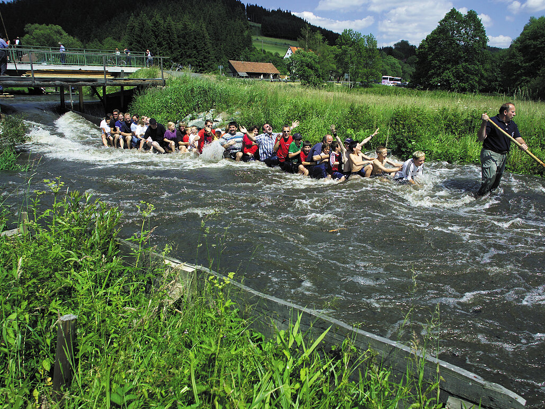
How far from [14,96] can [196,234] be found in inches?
1261

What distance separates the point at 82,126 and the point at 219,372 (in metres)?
20.1

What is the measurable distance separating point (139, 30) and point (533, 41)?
63.1 meters

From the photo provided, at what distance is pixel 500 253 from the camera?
562cm

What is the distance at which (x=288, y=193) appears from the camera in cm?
894

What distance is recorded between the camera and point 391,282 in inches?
190

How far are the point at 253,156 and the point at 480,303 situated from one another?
359 inches

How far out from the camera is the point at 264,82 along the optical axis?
899 inches

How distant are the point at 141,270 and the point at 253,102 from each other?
15742 millimetres

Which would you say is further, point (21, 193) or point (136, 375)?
point (21, 193)

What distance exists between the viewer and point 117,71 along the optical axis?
103ft

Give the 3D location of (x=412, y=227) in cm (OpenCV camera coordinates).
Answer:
(259, 43, 667)

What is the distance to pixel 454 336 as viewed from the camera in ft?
12.2

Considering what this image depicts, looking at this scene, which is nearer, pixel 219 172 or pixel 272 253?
pixel 272 253

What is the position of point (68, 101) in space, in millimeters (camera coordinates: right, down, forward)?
(-15089, -7656, 27678)

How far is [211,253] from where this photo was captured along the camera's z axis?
18.4ft

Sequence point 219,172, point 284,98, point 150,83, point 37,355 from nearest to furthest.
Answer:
point 37,355 → point 219,172 → point 284,98 → point 150,83

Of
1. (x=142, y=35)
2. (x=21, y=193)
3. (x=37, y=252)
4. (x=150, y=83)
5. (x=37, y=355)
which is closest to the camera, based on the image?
(x=37, y=355)

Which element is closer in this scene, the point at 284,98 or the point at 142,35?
the point at 284,98

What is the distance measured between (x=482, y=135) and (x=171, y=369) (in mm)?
7578

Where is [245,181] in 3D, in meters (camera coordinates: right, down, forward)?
(-0.75, -0.64, 10.07)

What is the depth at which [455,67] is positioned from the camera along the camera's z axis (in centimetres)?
5330

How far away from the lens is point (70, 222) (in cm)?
407
